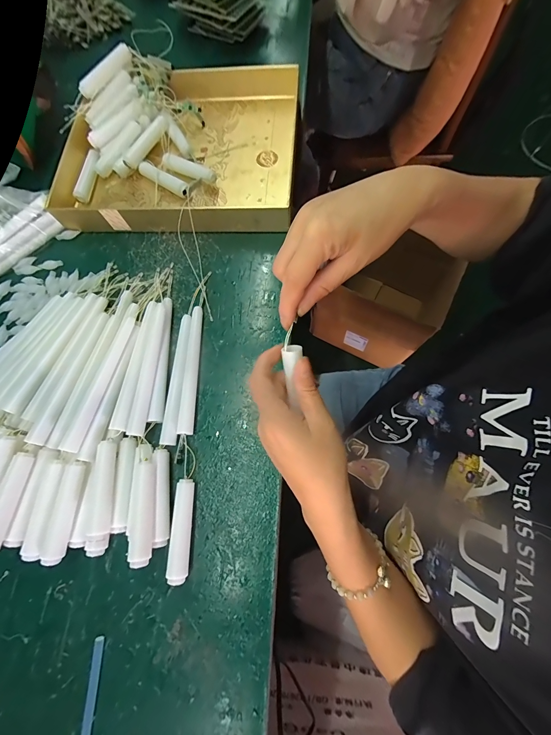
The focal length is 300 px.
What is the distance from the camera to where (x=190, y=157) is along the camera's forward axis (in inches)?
16.67

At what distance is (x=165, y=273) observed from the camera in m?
0.379

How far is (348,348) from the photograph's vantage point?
1116 mm

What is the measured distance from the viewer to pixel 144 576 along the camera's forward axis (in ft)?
0.958

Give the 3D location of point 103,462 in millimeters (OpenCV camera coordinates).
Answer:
(-173, 95, 299)

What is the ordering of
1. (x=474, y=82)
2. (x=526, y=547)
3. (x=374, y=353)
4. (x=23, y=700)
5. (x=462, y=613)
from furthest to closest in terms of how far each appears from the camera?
(x=374, y=353) > (x=474, y=82) > (x=23, y=700) > (x=462, y=613) > (x=526, y=547)

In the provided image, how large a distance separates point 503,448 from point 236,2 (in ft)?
2.274

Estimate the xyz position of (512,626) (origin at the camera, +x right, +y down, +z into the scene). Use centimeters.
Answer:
(13.5, 14.8, 16.9)

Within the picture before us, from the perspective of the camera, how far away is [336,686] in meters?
0.696

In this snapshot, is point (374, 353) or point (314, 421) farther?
point (374, 353)

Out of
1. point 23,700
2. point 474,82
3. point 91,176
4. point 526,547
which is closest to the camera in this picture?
point 526,547

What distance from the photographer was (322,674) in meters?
0.743

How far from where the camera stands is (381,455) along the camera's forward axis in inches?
14.83

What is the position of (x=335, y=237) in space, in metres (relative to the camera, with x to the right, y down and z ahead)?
(0.040, -0.087, 0.198)

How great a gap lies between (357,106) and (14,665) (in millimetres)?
1175

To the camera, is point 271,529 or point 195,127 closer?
point 271,529

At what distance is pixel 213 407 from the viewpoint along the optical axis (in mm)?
333

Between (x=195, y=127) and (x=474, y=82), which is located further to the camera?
(x=474, y=82)

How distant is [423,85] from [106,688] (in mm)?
1191

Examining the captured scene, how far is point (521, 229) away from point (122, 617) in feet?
1.740

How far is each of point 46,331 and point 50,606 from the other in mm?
280

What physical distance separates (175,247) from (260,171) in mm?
162

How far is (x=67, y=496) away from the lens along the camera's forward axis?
287mm
